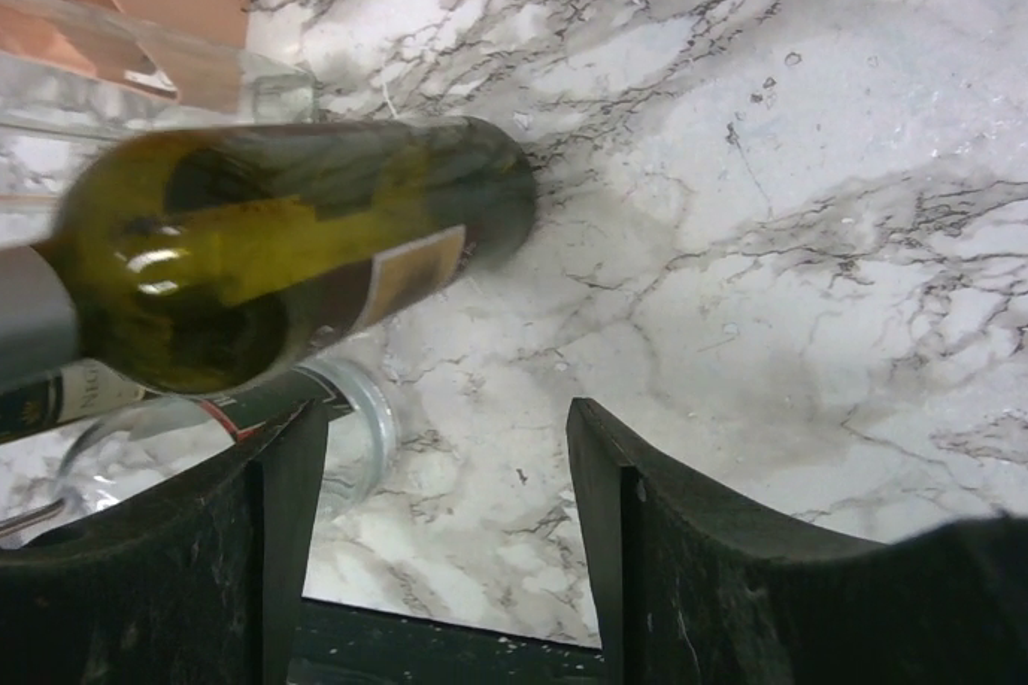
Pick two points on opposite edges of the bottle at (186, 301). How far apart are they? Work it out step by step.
Actual size ≈ 6.5 cm
Edge pixels: (176, 132), (192, 394)
Size in pixels = √((192 − 176)² + (394 − 132)²) = 262 px
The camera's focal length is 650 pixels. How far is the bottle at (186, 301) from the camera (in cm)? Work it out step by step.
Depth = focal length × actual size ÷ size in pixels = 650 × 6.5 ÷ 262 = 16.1 cm
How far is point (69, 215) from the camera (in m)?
0.144
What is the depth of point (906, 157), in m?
0.247
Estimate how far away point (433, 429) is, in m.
0.370
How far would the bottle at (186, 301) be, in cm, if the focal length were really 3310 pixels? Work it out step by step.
Depth = focal length × actual size ÷ size in pixels = 3310 × 6.5 ÷ 262 = 82.1 cm
